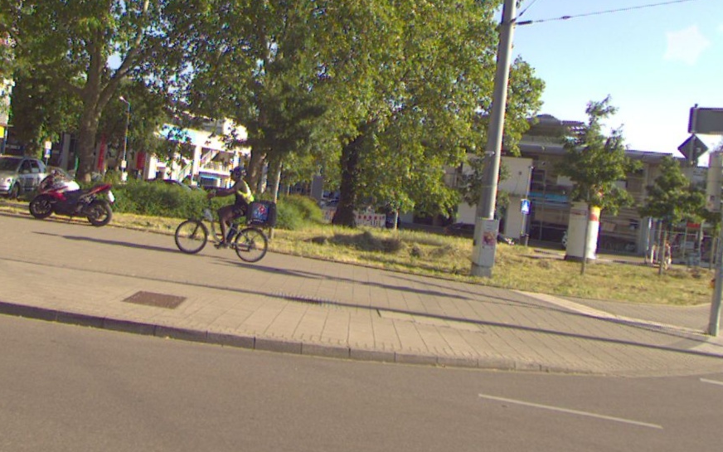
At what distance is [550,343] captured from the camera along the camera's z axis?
1212 cm

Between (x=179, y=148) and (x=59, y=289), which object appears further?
(x=179, y=148)

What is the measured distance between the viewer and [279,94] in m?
20.1

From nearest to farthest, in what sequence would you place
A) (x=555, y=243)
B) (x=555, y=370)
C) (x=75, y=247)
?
(x=555, y=370)
(x=75, y=247)
(x=555, y=243)

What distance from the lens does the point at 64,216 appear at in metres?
18.8

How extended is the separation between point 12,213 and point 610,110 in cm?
1909

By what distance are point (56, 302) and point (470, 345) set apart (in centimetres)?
500

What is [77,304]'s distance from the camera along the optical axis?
865 cm

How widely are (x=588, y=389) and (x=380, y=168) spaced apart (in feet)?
117

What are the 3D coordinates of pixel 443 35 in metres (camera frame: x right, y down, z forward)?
(3.64, -8.43, 37.85)

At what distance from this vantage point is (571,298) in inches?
766

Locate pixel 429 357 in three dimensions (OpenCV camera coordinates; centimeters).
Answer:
(69, 134, 900)

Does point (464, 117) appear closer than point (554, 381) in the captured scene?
No

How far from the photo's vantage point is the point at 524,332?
42.8ft

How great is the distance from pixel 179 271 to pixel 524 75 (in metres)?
34.8

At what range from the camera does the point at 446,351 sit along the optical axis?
9.58 metres

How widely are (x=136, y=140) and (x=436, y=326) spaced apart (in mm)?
68847

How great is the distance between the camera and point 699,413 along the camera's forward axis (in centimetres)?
848

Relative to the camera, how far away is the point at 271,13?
101 ft

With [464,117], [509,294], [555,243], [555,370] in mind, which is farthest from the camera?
[555,243]

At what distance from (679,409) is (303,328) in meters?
3.93

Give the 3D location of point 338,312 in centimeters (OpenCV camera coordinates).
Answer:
(-35, 118, 1180)

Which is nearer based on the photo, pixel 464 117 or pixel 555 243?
pixel 464 117
